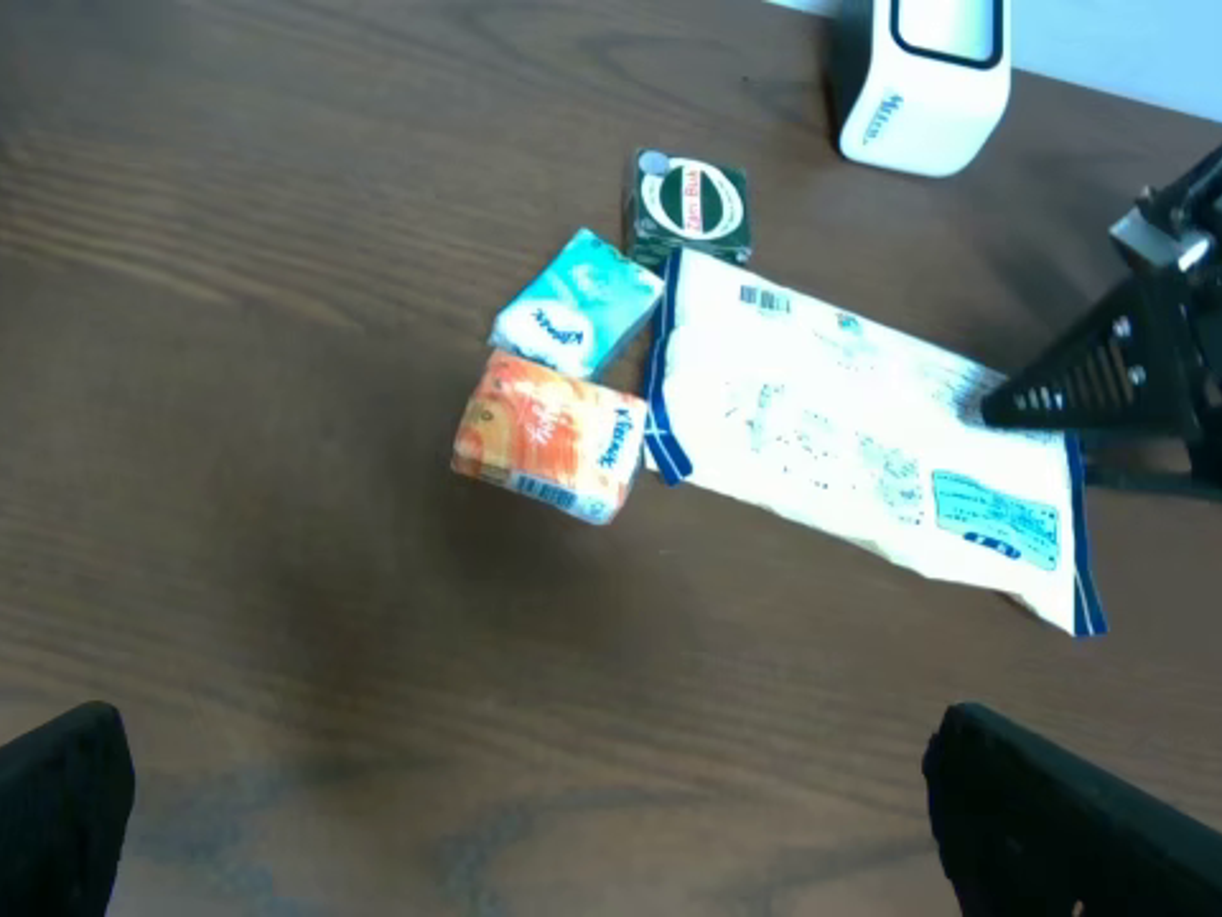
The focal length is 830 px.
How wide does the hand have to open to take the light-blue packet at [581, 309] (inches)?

2.0

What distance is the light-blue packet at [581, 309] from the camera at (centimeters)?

37.3

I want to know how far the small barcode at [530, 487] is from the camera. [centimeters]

34.7

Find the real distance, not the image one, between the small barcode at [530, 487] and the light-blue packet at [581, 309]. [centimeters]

8.6

